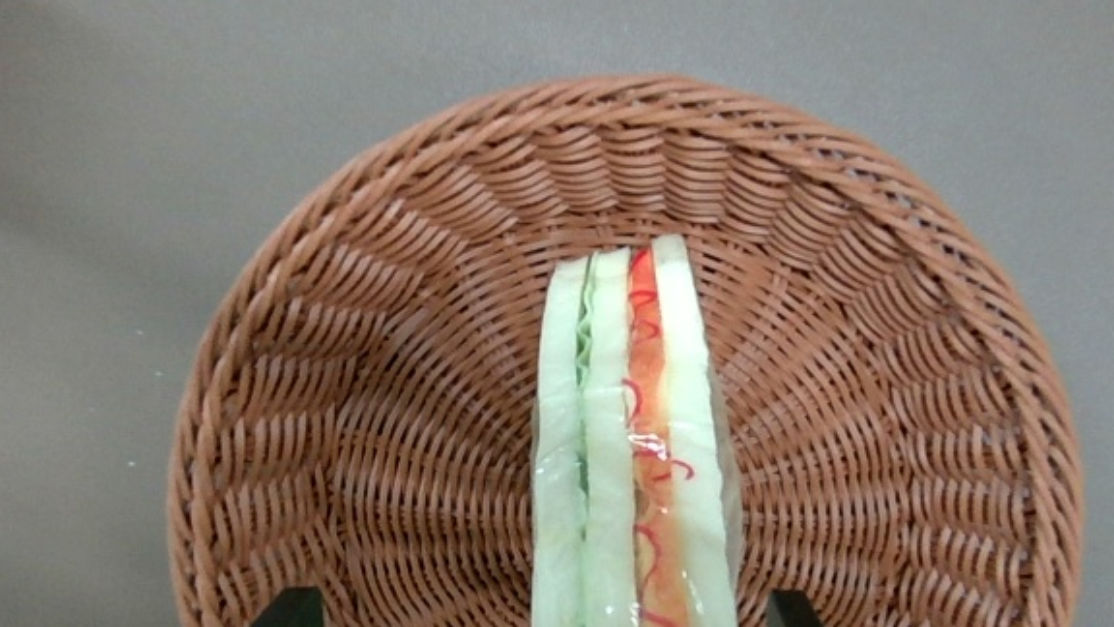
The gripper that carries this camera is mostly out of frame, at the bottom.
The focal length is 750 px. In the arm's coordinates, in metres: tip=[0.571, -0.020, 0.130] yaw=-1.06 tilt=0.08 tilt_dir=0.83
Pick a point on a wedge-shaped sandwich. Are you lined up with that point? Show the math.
Wedge-shaped sandwich: pixel (631, 525)
Where the gripper would land: (555, 582)
Gap right in the image ≈ 0.019 m
Gap up in the image ≈ 0.013 m
Image right, in the arm's axes = (cos(yaw), sin(yaw)) = (cos(-1.06), sin(-1.06)) = (0.489, -0.872)
Image up, in the arm's axes = (-sin(yaw), cos(yaw)) = (0.872, 0.489)
Move = gap right * image right + gap up * image up = 0.019 * (0.489, -0.872) + 0.013 * (0.872, 0.489) = (0.021, -0.010) m
Target = tip + move = (0.571, -0.020) + (0.021, -0.010) = (0.592, -0.030) m
Distance to move = sqrt(0.021^2 + (-0.010)^2) = 0.023 m
Lined up (within 0.02 m)? 0.023 >= 0.02, so no
